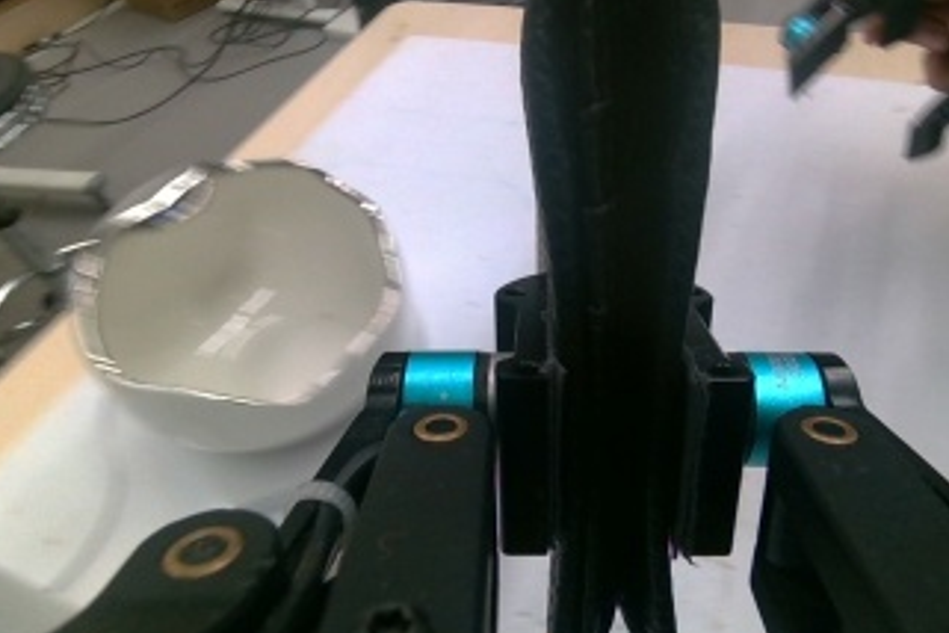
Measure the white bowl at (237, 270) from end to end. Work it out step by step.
Actual span ≈ 12.7 cm
Edges: (236, 164), (236, 448)
Span in pixels = 448 - 164 = 284 px
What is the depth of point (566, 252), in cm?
7.8
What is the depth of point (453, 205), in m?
0.44
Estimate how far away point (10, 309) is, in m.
1.28
